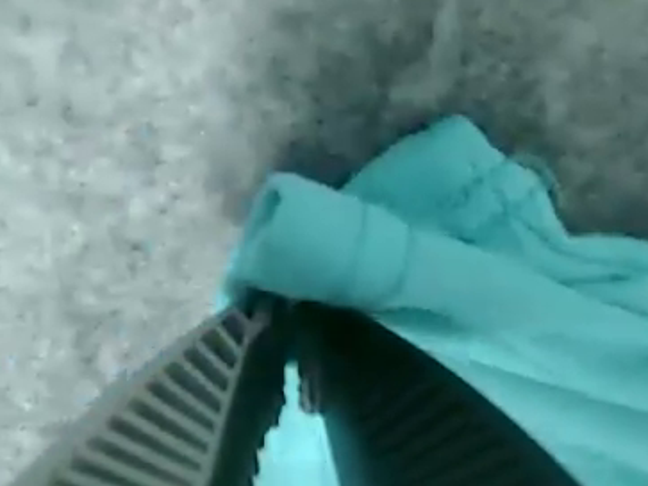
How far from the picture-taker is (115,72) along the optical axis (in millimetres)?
109

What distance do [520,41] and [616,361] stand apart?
0.184 ft

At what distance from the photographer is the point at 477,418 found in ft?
0.327

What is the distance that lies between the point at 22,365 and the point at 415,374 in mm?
71

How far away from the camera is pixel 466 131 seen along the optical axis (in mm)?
114

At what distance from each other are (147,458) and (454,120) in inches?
2.35

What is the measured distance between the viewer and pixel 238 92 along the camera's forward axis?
11.0cm

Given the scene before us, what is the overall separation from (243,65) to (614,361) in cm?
7.5

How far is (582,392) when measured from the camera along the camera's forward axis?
0.134m

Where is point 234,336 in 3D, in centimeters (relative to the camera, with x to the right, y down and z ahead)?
(-1.3, 1.3, 11.9)

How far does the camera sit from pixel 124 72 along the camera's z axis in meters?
0.109

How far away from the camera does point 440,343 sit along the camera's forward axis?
12.9 cm

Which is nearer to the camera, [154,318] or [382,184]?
[382,184]

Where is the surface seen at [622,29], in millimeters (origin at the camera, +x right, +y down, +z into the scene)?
(40, -29, 105)

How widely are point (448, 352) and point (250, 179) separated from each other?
0.138 ft

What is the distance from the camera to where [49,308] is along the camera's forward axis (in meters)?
0.134

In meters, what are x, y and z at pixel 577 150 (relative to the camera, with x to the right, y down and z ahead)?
(0.037, -0.013, 0.117)

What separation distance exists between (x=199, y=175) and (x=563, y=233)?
0.180ft

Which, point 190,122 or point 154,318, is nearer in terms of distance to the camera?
point 190,122

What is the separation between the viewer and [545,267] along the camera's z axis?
0.401 feet
